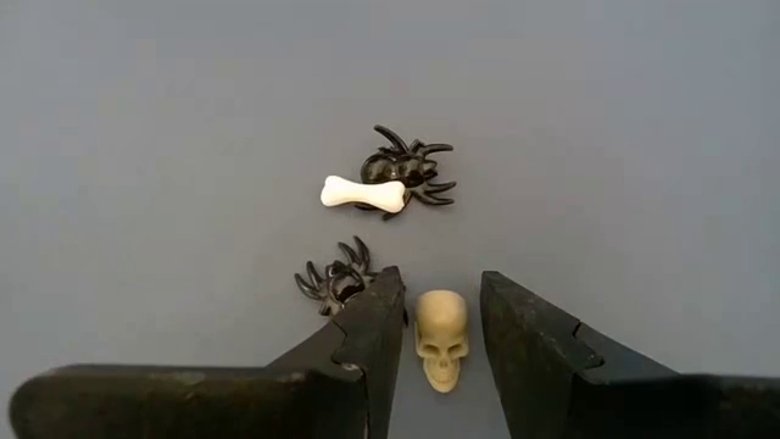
How far is the tan skull from where the picture was taken? Use centimeters.
About 10.1 cm
How wide does the tan skull measure? Use centimeters.
About 1.4 cm
Need depth of the white bone from the camera. Use centimeters.
About 11.7 cm
real length of the tan skull? Use centimeters.
About 2.6 cm
